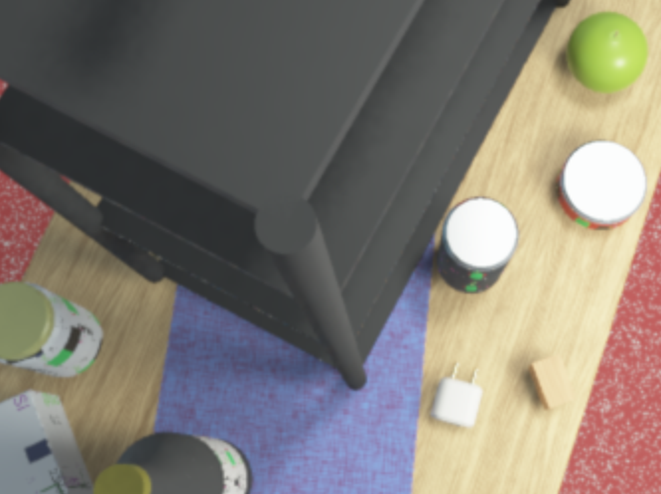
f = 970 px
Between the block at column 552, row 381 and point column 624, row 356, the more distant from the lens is point column 624, row 356.
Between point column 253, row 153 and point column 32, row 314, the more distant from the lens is point column 32, row 314.
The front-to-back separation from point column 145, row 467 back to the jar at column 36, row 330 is 15.6 cm.
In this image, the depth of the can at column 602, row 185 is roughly 90.7 cm.
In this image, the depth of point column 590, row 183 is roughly 90.8 cm.
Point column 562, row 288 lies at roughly 92.3 cm from the camera.
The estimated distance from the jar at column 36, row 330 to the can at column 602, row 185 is 51.6 cm.
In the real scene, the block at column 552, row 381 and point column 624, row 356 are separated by 82.3 cm, point to point.
